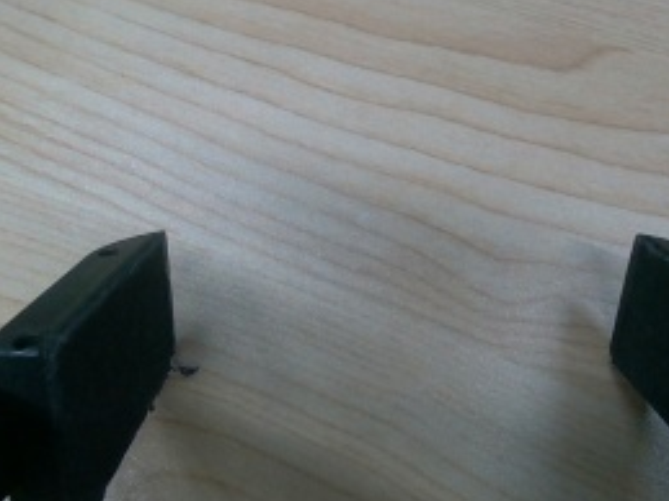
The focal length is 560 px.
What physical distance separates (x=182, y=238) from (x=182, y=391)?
1.21 inches

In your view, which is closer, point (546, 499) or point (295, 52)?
point (546, 499)

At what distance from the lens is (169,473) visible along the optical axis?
94 mm

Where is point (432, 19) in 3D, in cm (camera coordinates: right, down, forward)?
(2.5, -5.8, 14.0)

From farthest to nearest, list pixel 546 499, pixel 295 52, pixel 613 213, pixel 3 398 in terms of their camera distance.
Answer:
pixel 295 52, pixel 613 213, pixel 546 499, pixel 3 398

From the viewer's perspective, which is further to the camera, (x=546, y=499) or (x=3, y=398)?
(x=546, y=499)

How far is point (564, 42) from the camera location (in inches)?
5.37

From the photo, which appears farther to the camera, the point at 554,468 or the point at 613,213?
the point at 613,213

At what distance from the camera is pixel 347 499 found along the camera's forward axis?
9.2 cm

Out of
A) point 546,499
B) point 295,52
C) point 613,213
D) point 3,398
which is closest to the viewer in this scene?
point 3,398

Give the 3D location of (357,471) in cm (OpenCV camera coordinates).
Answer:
(0.4, 3.7, 9.4)

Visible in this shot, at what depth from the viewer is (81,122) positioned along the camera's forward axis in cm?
12.8

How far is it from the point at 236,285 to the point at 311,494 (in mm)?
40

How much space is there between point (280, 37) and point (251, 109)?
0.024m

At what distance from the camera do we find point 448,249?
11.2 centimetres

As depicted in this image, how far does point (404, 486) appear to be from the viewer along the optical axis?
9.3cm

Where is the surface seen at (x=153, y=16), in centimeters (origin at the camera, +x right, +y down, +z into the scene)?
(-4.6, -6.0, 14.2)

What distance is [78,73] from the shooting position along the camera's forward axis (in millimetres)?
134

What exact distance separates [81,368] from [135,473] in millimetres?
38

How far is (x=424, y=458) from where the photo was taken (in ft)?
0.310

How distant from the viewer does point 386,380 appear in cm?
10.0

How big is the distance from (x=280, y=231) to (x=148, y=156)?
35 mm

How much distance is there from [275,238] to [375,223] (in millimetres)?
21
